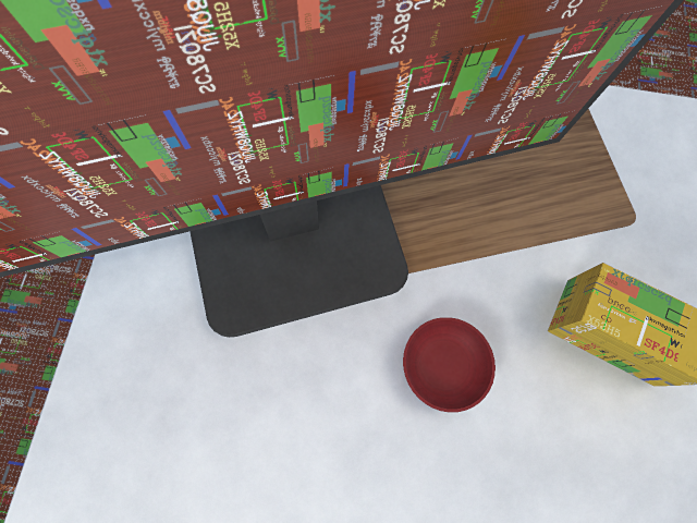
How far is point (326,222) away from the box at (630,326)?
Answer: Approx. 12.4 inches.
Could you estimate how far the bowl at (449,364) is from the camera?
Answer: Approx. 18.3 inches.
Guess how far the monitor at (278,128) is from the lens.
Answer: Approx. 11.1 inches.
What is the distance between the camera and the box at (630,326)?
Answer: Approx. 16.4 inches.
